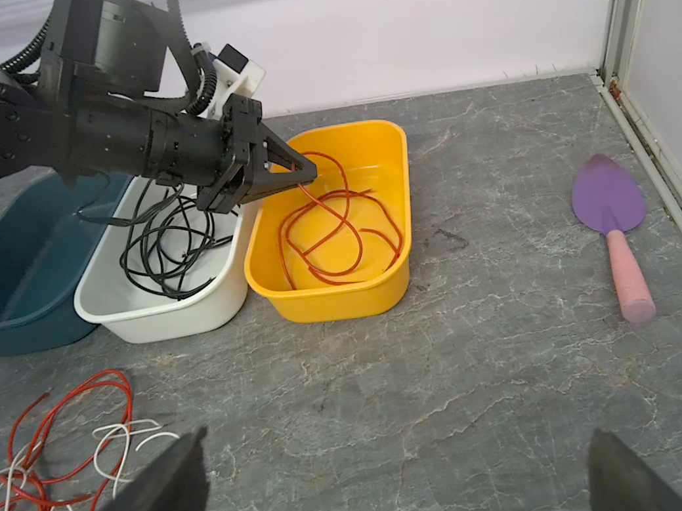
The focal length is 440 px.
(1) Which direction, left or right, aligns the end effector with the purple spatula?
Solution: right
(2) Give the distance from the end effector fingertips to the white bin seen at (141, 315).
Solution: approximately 39.4 cm
(3) Tell me the along-axis distance from the gripper's tips to the purple spatula.
Solution: approximately 35.6 cm
